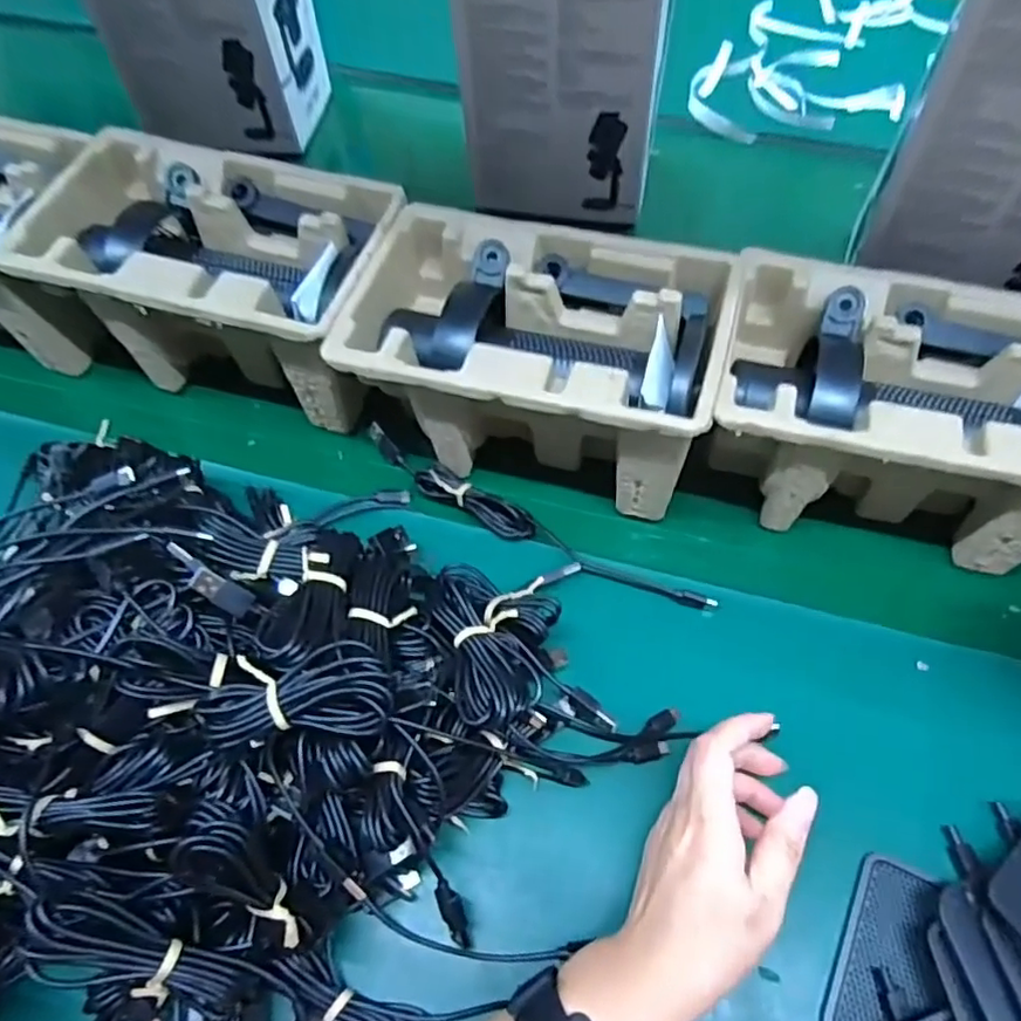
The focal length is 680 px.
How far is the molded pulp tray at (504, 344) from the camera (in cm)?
45.7
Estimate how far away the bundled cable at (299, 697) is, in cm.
32.1
